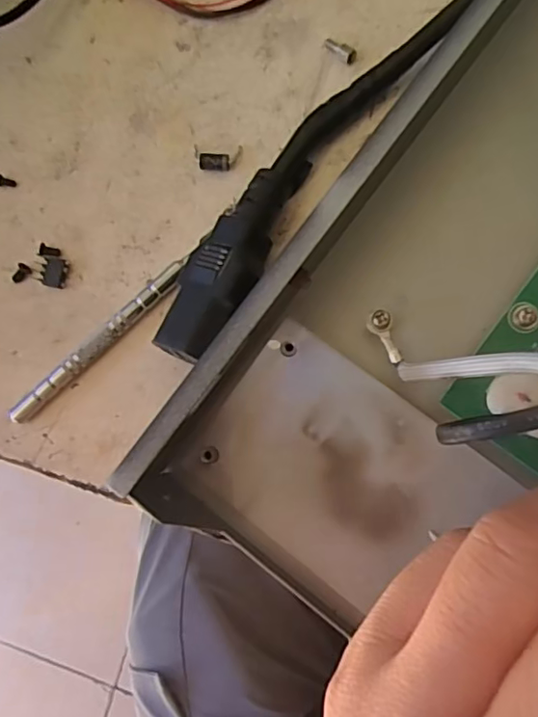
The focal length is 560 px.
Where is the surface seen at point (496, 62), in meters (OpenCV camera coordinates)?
(0.071, -0.093, 0.175)

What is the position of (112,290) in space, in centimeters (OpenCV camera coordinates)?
(-5.0, -2.2, 17.9)

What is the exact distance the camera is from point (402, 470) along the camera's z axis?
15.9 centimetres

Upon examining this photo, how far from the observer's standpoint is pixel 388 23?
0.591 feet

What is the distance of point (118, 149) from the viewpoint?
0.18m

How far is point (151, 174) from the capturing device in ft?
0.59

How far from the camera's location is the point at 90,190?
18.4cm

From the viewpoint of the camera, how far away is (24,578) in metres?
0.94

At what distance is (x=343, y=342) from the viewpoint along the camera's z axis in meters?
0.16

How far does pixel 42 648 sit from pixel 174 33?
980 millimetres

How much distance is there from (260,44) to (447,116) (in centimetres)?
6.6

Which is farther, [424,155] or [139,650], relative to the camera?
[139,650]

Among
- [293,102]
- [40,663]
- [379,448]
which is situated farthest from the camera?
[40,663]

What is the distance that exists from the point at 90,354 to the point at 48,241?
0.04 m

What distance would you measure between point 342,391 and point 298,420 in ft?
0.05

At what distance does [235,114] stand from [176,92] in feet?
0.07

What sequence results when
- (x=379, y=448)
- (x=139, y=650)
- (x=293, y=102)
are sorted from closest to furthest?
1. (x=379, y=448)
2. (x=293, y=102)
3. (x=139, y=650)

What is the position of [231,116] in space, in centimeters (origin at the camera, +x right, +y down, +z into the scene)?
(-1.2, -7.9, 18.2)

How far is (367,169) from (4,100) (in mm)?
135

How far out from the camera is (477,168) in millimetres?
173

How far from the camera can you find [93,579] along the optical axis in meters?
0.94

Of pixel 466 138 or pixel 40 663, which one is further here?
pixel 40 663
